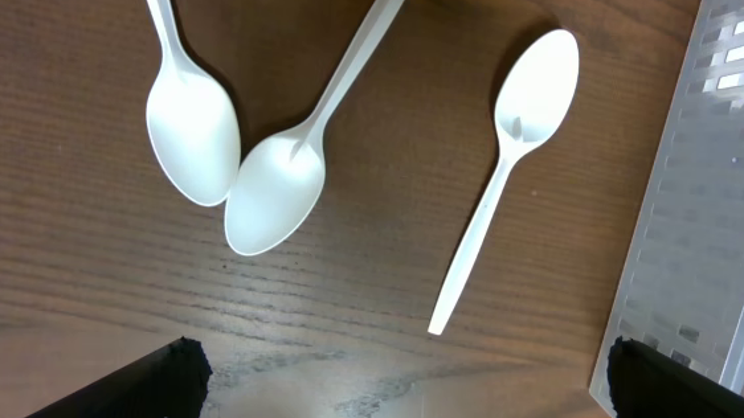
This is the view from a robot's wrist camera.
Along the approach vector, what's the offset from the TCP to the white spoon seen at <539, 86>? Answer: About 153 mm.
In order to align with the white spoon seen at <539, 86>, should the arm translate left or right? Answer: Right.
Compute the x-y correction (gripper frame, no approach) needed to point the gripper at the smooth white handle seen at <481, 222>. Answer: Right by 42 mm, then down by 36 mm.
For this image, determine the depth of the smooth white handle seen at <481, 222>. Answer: About 231 mm.
